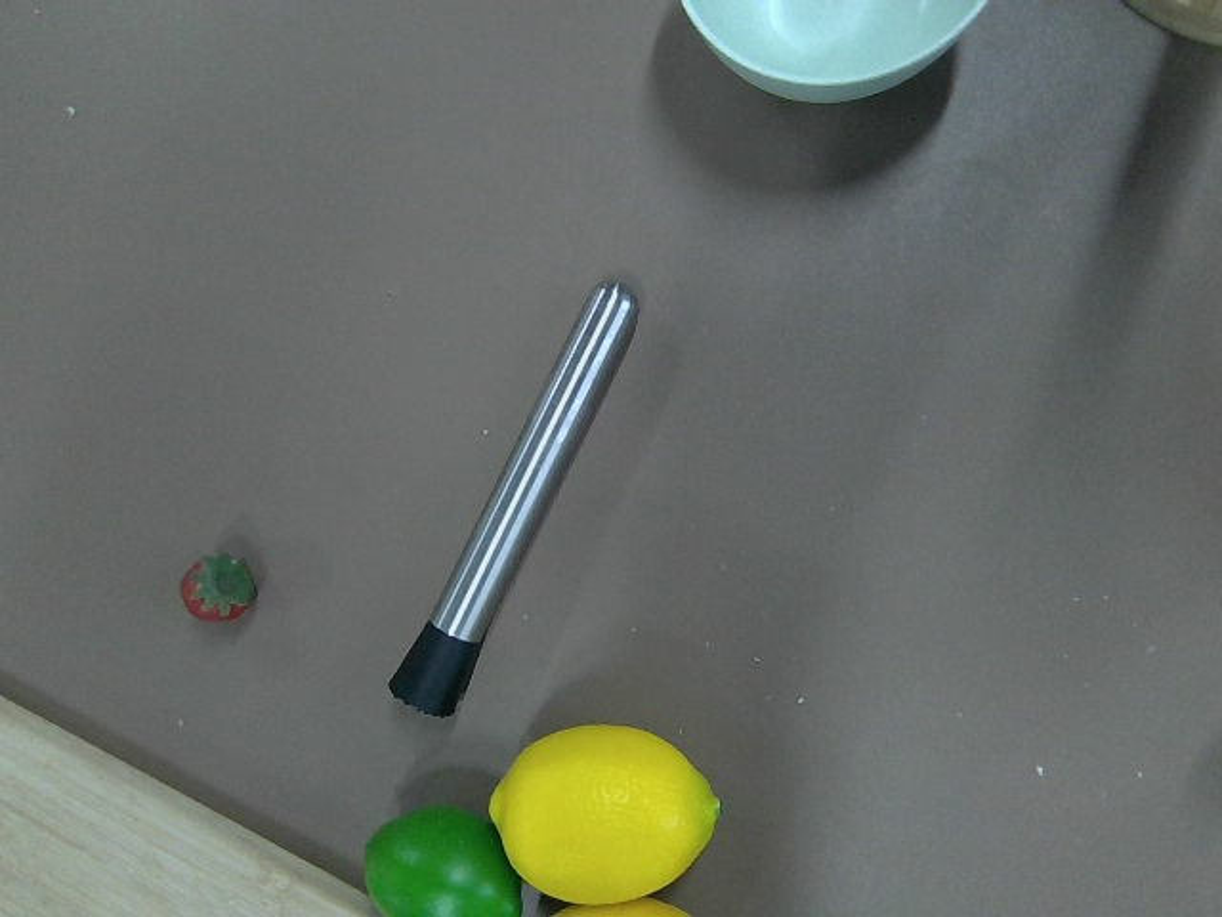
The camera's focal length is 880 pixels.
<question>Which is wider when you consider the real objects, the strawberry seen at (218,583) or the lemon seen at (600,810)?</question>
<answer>lemon</answer>
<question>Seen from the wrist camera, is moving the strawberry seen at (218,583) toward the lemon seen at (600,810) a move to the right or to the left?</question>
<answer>right</answer>
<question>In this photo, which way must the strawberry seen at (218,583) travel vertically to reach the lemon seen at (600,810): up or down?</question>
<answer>down</answer>
